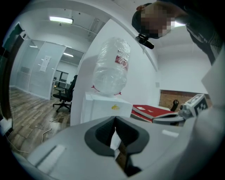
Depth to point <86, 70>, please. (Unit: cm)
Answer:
It's about 43.3cm away.
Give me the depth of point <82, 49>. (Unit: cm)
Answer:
I'd estimate 182.6cm.
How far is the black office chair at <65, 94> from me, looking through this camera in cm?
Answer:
131.5cm or so.
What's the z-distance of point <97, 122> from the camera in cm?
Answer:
Close to 7.5cm.
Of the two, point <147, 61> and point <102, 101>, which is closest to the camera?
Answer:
That would be point <102, 101>.
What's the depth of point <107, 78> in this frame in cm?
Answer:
Around 28.2cm.
